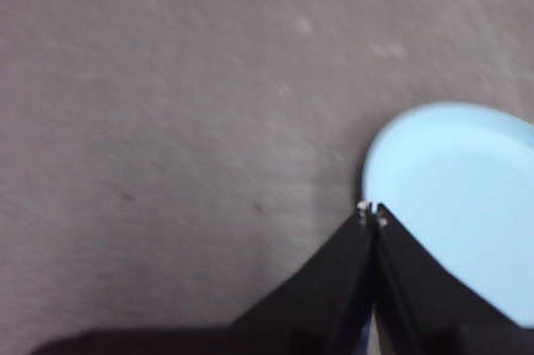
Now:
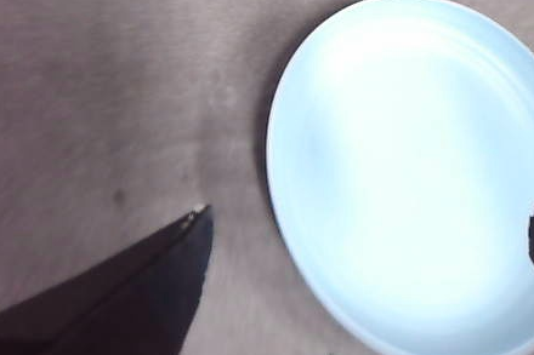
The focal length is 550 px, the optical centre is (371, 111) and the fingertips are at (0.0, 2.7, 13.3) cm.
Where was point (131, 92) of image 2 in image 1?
[272, 149]
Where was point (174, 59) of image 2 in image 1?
[302, 135]
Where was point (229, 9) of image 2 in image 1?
[342, 111]
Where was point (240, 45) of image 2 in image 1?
[348, 132]
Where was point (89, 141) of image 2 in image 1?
[242, 172]
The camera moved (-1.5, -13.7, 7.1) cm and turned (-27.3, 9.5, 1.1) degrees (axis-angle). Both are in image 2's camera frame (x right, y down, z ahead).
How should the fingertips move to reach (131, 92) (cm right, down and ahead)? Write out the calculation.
In image 1: (272, 149)
Lens distortion: small
With the camera's turn undone = (272, 149) rotated by (27.3, -9.5, -1.1) degrees = (157, -129)
Disparity in y = -129 - 92 = -221 px
Pixels from centre = -129 - 111 = -240 px
Depth = (focal length * move down - pixels from centre * move ahead) / disparity = (550 * (-13.7) - (-240) * 7.1) / (-221) = (-7535 - (-1704)) / (-221) = -5831 / (-221) = 26.4 cm
Right of the camera = (x - centre x) * depth / focal length = (131 - 371) * 26.4 / 550 = -11.5 cm
Down from the camera = (y - centre y) * depth / focal length = (92 - 111) * 26.4 / 550 = -0.9 cm
From the fingertips = (right, down, depth) - fingertips = (-11.5, -0.9, 26.4) - (0.0, 2.7, 13.3) = (-11.5, -3.6, 13.1) cm
Between the fingers? no
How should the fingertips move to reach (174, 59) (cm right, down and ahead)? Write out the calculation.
In image 1: (302, 135)
Lens distortion: small
With the camera's turn undone = (302, 135) rotated by (27.3, -9.5, -1.1) degrees = (190, -146)
Disparity in y = -146 - 59 = -205 px
Pixels from centre = -146 - 111 = -257 px
Depth = (focal length * move down - pixels from centre * move ahead) / disparity = (550 * (-13.7) - (-257) * 7.1) / (-205) = (-7535 - (-1824.7)) / (-205) = -5710.3 / (-205) = 27.9 cm
Right of the camera = (x - centre x) * depth / focal length = (174 - 371) * 27.9 / 550 = -10.0 cm
Down from the camera = (y - centre y) * depth / focal length = (59 - 111) * 27.9 / 550 = -2.6 cm
From the fingertips = (right, down, depth) - fingertips = (-10.0, -2.6, 27.9) - (0.0, 2.7, 13.3) = (-10.0, -5.3, 14.6) cm
Between the fingers? no
